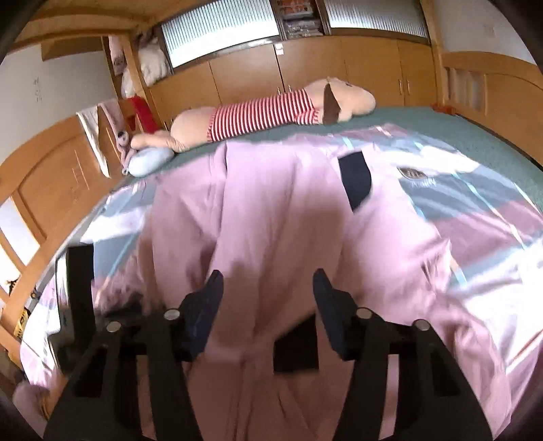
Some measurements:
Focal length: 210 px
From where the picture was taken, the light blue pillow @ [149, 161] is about 804 millimetres away.
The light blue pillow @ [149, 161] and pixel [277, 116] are 614 millimetres apart.
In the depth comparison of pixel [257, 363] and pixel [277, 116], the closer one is pixel [257, 363].
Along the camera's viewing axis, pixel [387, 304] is 178 millimetres out.
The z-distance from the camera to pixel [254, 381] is 150 millimetres.
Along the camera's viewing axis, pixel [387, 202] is 231 millimetres out.
